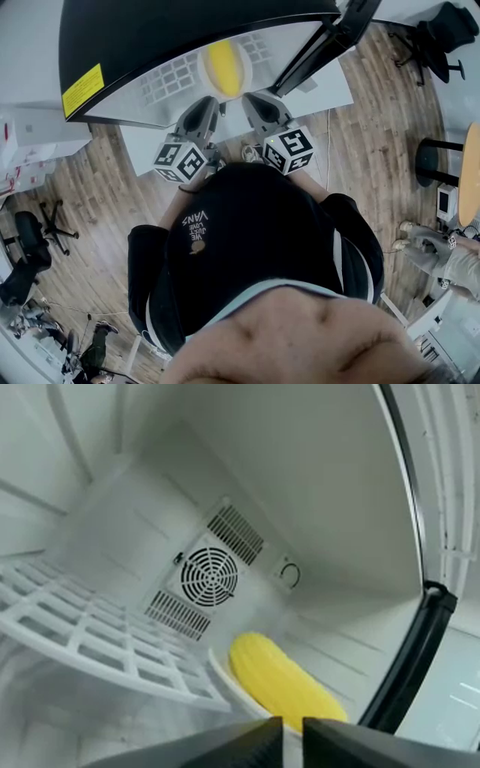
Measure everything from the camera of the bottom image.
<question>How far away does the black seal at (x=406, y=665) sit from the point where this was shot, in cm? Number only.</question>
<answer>19.9</answer>
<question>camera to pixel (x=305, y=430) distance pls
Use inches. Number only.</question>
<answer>6.7</answer>
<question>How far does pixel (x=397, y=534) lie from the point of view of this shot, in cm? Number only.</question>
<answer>18.5</answer>
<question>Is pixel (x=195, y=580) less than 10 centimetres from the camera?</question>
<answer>No</answer>
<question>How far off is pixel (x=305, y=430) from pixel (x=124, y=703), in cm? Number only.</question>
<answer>38.5</answer>
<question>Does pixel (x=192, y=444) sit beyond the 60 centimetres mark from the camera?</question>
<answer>No</answer>
